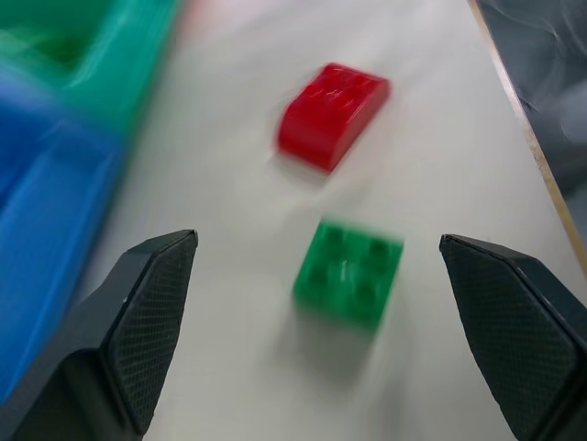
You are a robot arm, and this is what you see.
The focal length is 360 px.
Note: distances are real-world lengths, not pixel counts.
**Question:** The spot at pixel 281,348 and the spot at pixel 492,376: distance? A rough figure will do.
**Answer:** 8cm

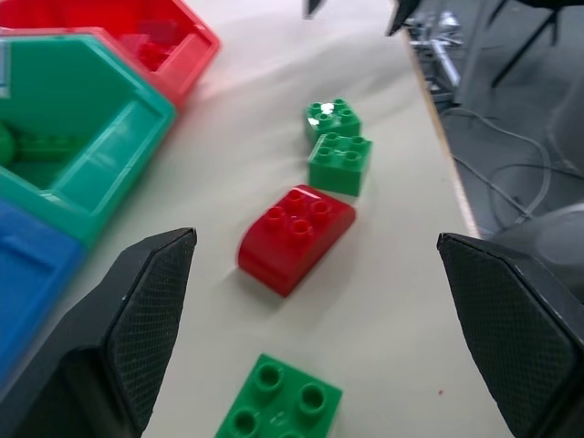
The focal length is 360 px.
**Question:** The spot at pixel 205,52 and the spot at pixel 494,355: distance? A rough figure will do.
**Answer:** 31cm

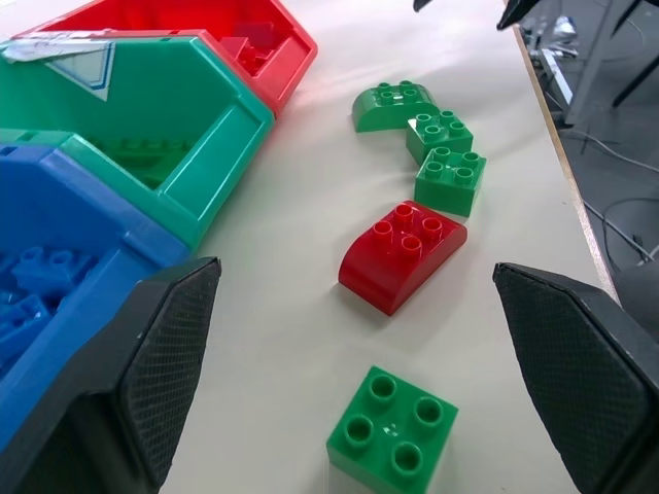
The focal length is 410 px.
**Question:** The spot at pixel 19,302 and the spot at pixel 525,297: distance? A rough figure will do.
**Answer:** 20cm

